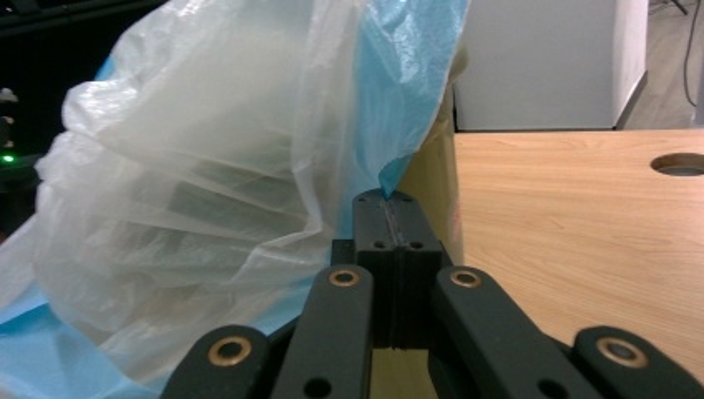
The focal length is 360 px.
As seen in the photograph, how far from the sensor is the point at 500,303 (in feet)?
0.209

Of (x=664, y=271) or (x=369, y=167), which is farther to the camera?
(x=664, y=271)

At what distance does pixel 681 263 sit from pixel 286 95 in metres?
0.303

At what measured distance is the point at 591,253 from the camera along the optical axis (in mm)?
292

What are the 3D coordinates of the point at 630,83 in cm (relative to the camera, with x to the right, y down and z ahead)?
(135.2, -56.1, 172.7)

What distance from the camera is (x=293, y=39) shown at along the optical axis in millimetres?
141

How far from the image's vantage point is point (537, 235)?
0.332 meters

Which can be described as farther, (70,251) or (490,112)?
(490,112)

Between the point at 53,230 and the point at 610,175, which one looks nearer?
the point at 53,230

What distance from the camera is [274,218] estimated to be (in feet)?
0.475

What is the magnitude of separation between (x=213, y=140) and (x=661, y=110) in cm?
222.8

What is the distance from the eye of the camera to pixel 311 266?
13.2 cm

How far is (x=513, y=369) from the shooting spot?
0.051m

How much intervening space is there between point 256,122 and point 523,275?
254 mm

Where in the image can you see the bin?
(432, 175)

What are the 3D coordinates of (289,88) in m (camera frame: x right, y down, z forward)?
(-0.023, -0.043, 0.138)

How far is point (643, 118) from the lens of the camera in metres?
1.684

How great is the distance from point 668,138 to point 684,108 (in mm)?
1756

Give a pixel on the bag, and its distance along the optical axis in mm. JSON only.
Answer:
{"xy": [206, 167], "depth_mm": 139}
